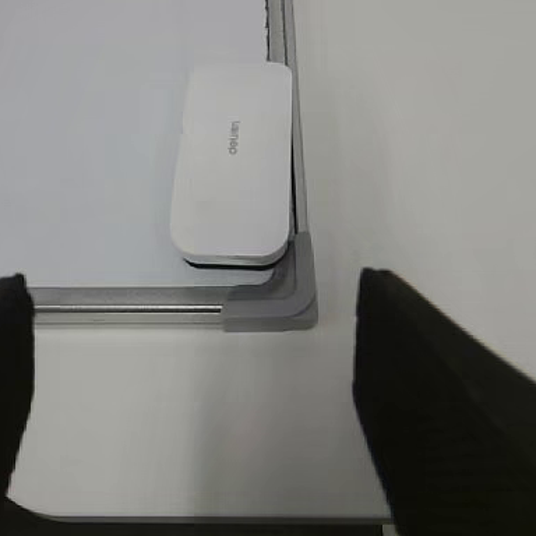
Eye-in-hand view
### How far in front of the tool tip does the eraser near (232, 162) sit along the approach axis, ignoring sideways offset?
250 mm.

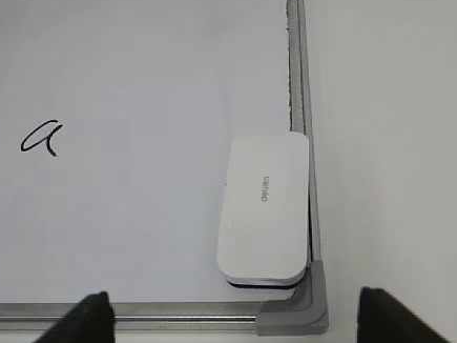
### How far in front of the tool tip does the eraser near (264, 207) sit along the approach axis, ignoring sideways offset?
251 mm.

